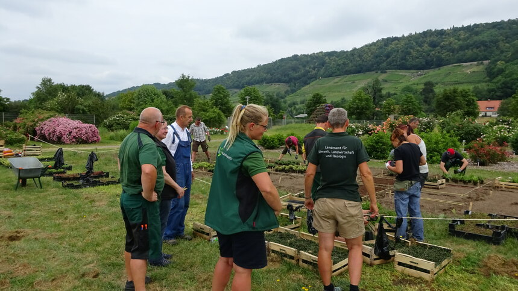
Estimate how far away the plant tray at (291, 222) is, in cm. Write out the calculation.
Edge pixels: (278, 219), (301, 223)
Actual size ≈ 40.0 cm
Size in pixels = sqrt((301 - 278)^2 + (223 - 219)^2) = 23 px
Focal length ≈ 330 px
Distance = focal length * actual size / size in pixels = 330 * 40.0 / 23 = 573.9 cm
